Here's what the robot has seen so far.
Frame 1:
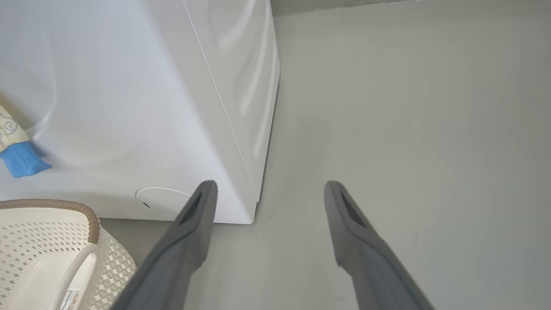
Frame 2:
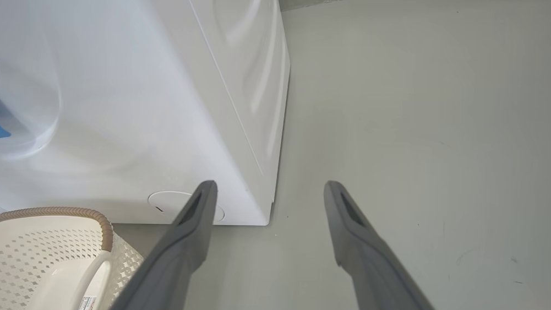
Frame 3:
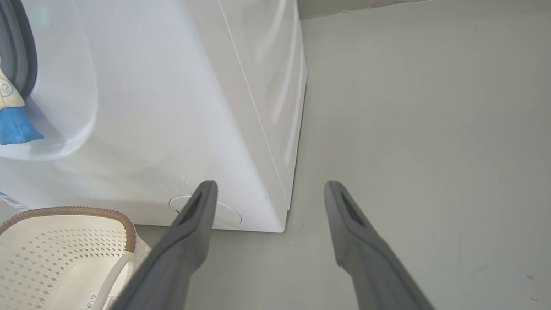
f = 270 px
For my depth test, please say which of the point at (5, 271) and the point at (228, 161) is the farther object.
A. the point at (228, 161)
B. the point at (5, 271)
B.
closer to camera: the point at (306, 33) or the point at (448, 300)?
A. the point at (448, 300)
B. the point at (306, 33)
A.
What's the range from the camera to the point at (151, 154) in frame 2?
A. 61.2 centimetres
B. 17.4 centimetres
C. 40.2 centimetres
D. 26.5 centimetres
D.
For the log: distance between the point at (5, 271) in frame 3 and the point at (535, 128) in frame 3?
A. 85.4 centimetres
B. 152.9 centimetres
A.
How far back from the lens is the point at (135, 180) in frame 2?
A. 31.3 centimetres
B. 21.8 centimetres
A.
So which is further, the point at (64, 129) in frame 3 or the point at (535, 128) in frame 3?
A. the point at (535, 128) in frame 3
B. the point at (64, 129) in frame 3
A.
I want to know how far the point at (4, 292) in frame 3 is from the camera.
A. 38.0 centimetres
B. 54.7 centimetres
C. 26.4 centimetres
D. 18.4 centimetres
A.
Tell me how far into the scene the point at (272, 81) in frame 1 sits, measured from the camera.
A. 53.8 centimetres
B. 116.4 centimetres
A.
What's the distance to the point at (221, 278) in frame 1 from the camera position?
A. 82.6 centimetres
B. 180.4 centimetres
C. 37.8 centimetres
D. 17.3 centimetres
C.
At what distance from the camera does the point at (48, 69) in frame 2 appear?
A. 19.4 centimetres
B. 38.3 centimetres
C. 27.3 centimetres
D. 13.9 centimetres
A.
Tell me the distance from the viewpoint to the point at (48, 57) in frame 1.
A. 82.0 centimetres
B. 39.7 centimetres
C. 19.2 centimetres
C.
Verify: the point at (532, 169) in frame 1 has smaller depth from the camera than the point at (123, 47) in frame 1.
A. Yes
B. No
B.
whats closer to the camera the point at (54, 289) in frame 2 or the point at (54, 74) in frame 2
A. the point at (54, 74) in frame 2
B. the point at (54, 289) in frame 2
A.
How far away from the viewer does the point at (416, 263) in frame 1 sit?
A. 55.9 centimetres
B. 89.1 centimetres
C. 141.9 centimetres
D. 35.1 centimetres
D.
